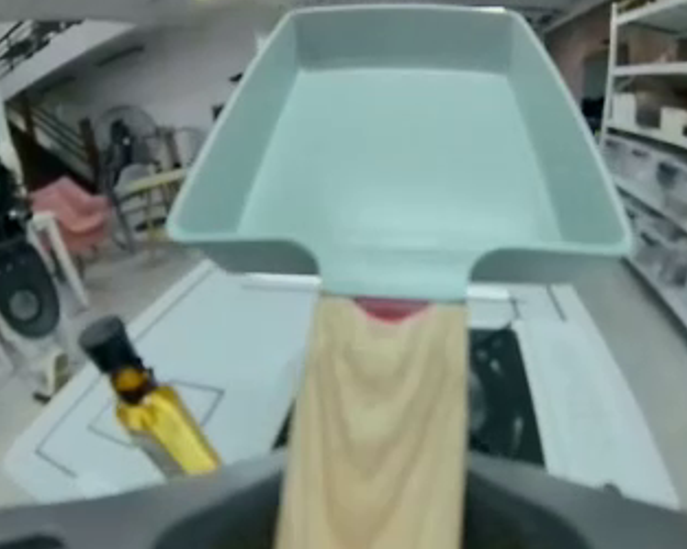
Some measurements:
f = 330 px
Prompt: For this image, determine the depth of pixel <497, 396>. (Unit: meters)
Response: ~0.263 m

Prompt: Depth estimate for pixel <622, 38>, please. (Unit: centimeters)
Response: ~184.9 cm

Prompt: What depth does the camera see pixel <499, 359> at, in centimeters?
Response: ~30.1 cm

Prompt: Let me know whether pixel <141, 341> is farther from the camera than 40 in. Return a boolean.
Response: false

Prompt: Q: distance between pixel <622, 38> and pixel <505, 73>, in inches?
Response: ~130.2 in

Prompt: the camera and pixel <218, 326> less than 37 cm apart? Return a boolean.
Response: false

